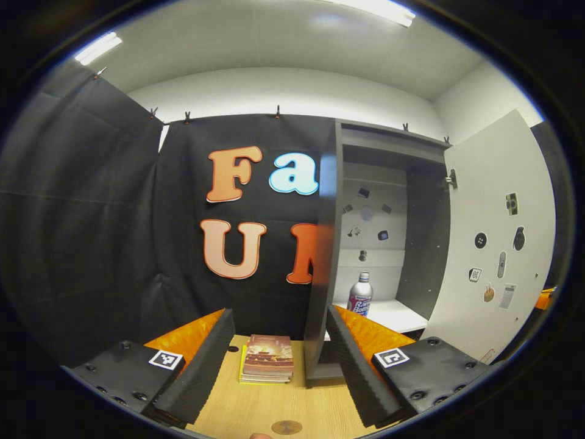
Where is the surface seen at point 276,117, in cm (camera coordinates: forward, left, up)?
(97.2, 8.2, 66.3)

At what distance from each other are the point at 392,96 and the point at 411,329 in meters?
1.734

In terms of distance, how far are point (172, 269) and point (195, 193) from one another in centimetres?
48.5

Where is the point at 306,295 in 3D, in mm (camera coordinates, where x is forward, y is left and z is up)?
(866, -70, -410)

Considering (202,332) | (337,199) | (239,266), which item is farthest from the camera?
(239,266)

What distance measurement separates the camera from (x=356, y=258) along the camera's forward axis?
27.74 inches

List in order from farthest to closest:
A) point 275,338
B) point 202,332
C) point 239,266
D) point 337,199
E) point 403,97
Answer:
point 403,97 > point 239,266 > point 275,338 > point 337,199 > point 202,332

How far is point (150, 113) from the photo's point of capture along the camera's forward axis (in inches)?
28.69

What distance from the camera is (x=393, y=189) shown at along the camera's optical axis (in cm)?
72.7

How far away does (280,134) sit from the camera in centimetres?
96.2

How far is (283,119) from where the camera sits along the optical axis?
3.178ft

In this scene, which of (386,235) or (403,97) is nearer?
(386,235)

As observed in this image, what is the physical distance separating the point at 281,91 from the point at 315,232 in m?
1.104

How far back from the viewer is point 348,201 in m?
0.731

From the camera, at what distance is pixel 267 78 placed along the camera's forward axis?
1.070 meters

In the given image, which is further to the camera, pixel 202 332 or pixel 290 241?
pixel 290 241

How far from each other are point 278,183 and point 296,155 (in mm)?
189

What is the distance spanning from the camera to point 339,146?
440mm

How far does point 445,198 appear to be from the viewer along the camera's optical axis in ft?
1.555

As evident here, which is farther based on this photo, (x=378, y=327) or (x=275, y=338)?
(x=275, y=338)

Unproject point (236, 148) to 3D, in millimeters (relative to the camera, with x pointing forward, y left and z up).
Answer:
(954, 294, 435)

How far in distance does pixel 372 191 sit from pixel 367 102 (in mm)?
972

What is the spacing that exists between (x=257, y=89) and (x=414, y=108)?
1.276 meters
